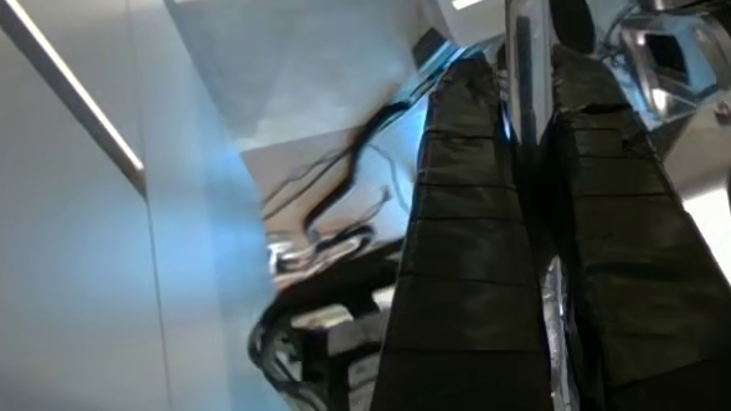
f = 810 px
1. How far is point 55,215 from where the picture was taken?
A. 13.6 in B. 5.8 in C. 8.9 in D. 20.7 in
D.
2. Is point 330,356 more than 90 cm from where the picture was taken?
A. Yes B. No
B.
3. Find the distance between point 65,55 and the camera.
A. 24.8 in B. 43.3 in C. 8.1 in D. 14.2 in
A.
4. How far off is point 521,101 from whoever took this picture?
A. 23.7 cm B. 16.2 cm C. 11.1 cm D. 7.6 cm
C.
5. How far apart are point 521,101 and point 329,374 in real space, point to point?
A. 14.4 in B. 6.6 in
A.
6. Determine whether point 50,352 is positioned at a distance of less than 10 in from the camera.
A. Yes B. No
B.
